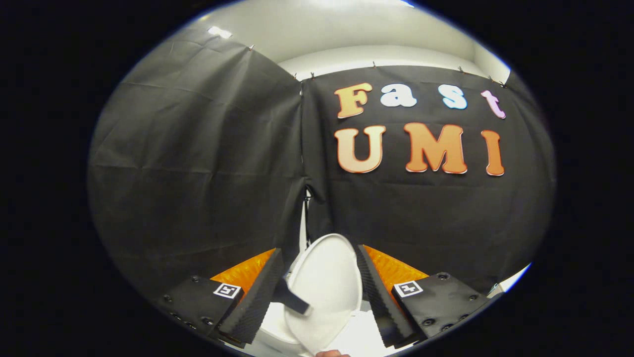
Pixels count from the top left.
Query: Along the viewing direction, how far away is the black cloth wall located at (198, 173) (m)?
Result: Looks like 0.611 m.
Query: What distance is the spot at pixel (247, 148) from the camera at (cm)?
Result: Around 86.6 cm.
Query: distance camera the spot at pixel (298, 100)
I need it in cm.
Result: Around 121.8 cm.
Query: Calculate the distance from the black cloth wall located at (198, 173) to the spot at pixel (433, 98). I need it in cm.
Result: Roughly 150.6 cm in a straight line.
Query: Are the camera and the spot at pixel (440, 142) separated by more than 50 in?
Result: No.
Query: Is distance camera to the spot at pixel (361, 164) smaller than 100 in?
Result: Yes.
